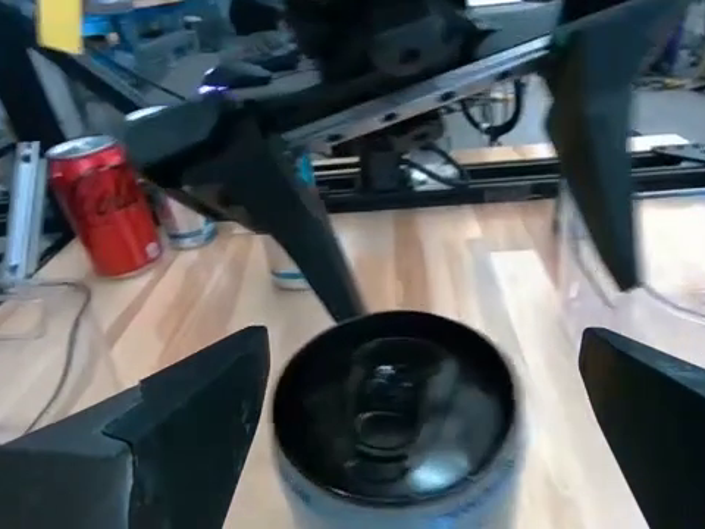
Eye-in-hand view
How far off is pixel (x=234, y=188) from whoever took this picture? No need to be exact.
Approximately 0.15 m.

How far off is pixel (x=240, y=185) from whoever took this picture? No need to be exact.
Approximately 0.15 m.

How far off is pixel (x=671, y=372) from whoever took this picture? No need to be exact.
Approximately 0.08 m.

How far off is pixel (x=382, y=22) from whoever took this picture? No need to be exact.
Approximately 0.14 m.

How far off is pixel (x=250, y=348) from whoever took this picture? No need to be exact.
Approximately 0.09 m.

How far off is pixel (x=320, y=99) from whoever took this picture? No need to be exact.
Approximately 0.15 m.

